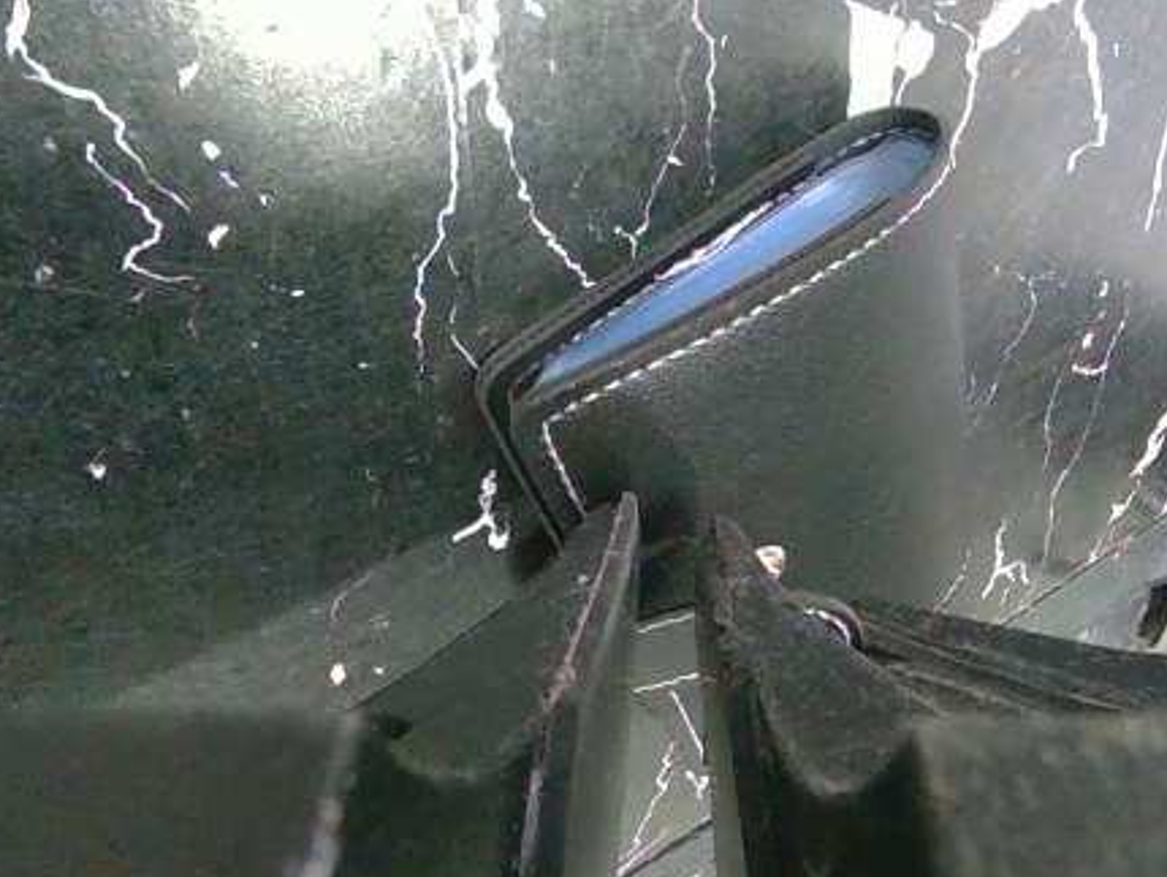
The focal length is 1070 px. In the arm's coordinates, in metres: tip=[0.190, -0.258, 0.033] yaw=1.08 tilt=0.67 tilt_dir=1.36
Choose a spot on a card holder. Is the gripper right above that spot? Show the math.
Card holder: at (763, 376)
Spot straight below the gripper: (655, 518)
Error right in the picture ≈ 0.017 m
Error up in the picture ≈ 0.019 m
Picture right, in the arm's axes = (cos(yaw), sin(yaw)) = (cos(1.08), sin(1.08)) = (0.471, 0.882)
Picture up, in the arm's axes = (-sin(yaw), cos(yaw)) = (-0.882, 0.471)
Move = error right · picture right + error up · picture up = 0.017 · (0.471, 0.882) + 0.019 · (-0.882, 0.471) = (-0.009, 0.024) m
New position = tip + move = (0.190, -0.258) + (-0.009, 0.024) = (0.181, -0.234) m
Length of the move = √((-0.009)² + 0.024²) = 0.026 m
Lined up (within 0.02 m)? 0.026 ≥ 0.02, so no
